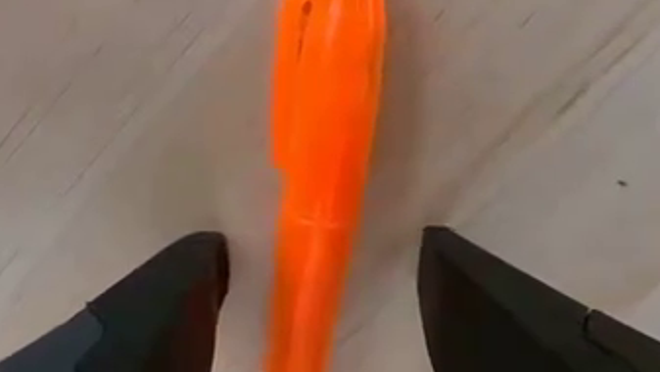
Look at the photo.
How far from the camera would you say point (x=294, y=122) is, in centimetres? 9.1
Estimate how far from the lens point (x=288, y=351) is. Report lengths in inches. 4.1
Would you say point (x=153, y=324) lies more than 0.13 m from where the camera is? no
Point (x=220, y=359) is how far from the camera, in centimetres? 11.2
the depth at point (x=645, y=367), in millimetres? 67
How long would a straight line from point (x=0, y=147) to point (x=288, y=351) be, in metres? 0.056
